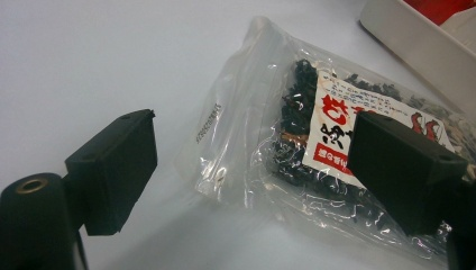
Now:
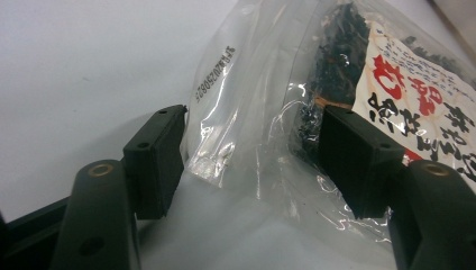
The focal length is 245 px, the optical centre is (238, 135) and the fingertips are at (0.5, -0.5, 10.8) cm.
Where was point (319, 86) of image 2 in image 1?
[283, 125]
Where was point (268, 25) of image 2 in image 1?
[243, 89]
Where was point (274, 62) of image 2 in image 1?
[249, 115]
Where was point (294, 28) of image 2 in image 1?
[261, 89]
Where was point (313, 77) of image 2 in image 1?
[280, 118]
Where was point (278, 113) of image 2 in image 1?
[256, 149]
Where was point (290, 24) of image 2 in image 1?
[258, 86]
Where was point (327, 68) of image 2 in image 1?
[288, 112]
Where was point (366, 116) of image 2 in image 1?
[320, 140]
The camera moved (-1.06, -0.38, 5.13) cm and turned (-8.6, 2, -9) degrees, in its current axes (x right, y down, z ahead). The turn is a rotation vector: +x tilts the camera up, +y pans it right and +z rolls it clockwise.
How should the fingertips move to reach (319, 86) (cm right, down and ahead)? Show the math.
Same point in image 1: (283, 125)
Lens distortion: small
Without the rotation = (283, 125) rotated by (8.6, -2, 9) degrees = (279, 95)
Parallax in x = 279 − 319 = -40 px
Pixels from centre = 279 − 238 = 41 px
Depth = (focal length × move right − pixels from centre × move ahead) / parallax = (245 × (-1.06) − 41 × 5.13) / (-40) = (-259.7 − 210.33) / (-40) = -470.03 / (-40) = 11.8 cm
Right of the camera = (x − centre x) × depth / focal length = (319 − 238) × 11.8 / 245 = 3.9 cm
Down from the camera = (y − centre y) × depth / focal length = (86 − 135) × 11.8 / 245 = -2.4 cm
Offset = (right, down, depth) − fingertips = (3.9, -2.4, 11.8) − (0.5, -0.5, 10.8) = (3.4, -1.9, 1.0) cm
Would closing now pinch that exact spot? no
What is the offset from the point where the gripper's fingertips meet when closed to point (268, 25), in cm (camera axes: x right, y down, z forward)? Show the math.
Same point in image 1: (243, 89)
Lens distortion: small
Without the rotation = (243, 89) rotated by (8.6, -2, 9) degrees = (245, 50)
Parallax in y = 50 − 25 = 25 px
Pixels from centre = 50 − 135 = -85 px
Depth = (focal length × move down − pixels from centre × move ahead) / parallax = (245 × (-0.38) − (-85) × 5.13) / 25 = (-93.1 − (-436.05)) / 25 = 342.95 / 25 = 13.7 cm
Right of the camera = (x − centre x) × depth / focal length = (268 − 238) × 13.7 / 245 = 1.7 cm
Down from the camera = (y − centre y) × depth / focal length = (25 − 135) × 13.7 / 245 = -6.2 cm
Offset = (right, down, depth) − fingertips = (1.7, -6.2, 13.7) − (0.5, -0.5, 10.8) = (1.2, -5.7, 2.9) cm
Would closing now pinch that exact spot? no
